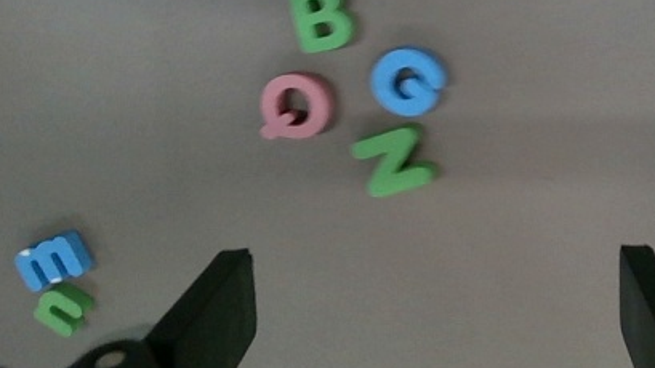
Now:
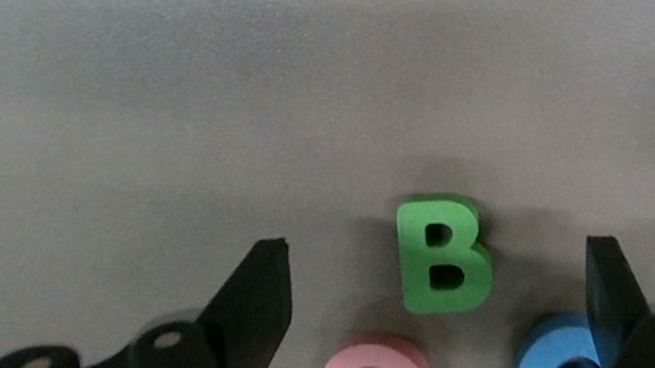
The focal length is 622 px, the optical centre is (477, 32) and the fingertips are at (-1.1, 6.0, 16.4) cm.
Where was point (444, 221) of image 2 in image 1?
out of view
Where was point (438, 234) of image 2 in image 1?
[316, 4]
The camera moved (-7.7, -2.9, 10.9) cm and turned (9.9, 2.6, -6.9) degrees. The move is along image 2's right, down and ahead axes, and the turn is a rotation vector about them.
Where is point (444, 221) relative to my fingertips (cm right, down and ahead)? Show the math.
In image 1: out of view, so can't triangulate
Estimated depth ≈ 17.0 cm
Right of the camera = (x − centre x) × depth ÷ focal length = (444 − 477) × 17.0 ÷ 622 = -0.9 cm
Down from the camera = (y − centre y) × depth ÷ focal length = (221 − 32) × 17.0 ÷ 622 = 5.2 cm
From the fingertips = (right, down, depth) − fingertips = (-0.9, 5.2, 17.0) − (-1.1, 6.0, 16.4) = (0.2, -0.8, 0.6) cm
Is that point where the fingertips would close? maybe
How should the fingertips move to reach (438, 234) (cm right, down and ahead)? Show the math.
In image 1: (316, 4)
Lens distortion: small
Corrected for the turn = (316, 4) rotated by (-9.9, -2.6, 6.9) degrees = (283, 91)
Parallax in x = 283 − 438 = -155 px
Pixels from centre = 283 − 477 = -194 px
Depth = (focal length × move right − pixels from centre × move ahead) ÷ parallax = (622 × (-7.7) − (-194) × 10.9) ÷ (-155) = (-4789.4 − (-2114.6)) ÷ (-155) = -2674.8 ÷ (-155) = 17.3 cm
Right of the camera = (x − centre x) × depth ÷ focal length = (438 − 477) × 17.3 ÷ 622 = -1.1 cm
Down from the camera = (y − centre y) × depth ÷ focal length = (234 − 32) × 17.3 ÷ 622 = 5.6 cm
From the fingertips = (right, down, depth) − fingertips = (-1.1, 5.6, 17.3) − (-1.1, 6.0, 16.4) = (0.0, -0.4, 0.9) cm
Is that point where the fingertips would close? maybe
